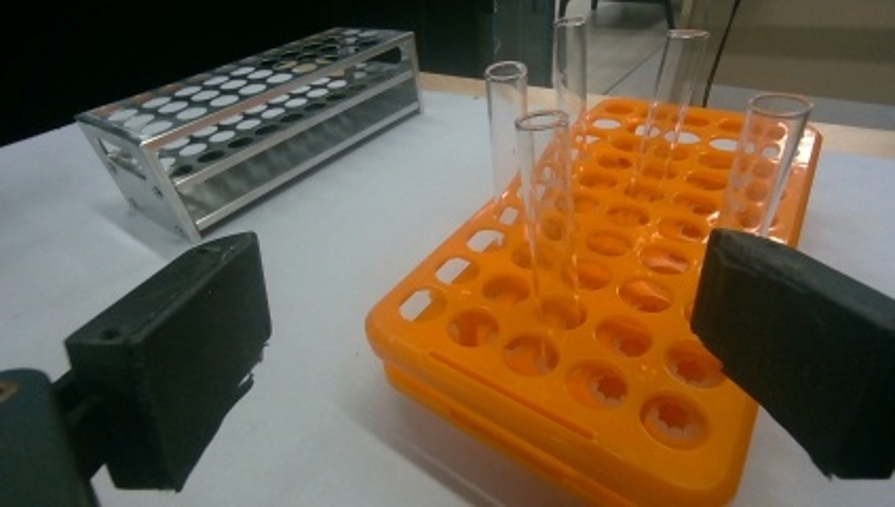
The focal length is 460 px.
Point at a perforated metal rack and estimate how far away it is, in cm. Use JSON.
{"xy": [199, 142], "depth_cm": 31.1}
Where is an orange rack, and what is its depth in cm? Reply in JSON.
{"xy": [604, 400], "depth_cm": 13.8}
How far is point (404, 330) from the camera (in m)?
0.164
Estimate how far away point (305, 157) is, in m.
0.359
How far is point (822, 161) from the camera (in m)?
0.312
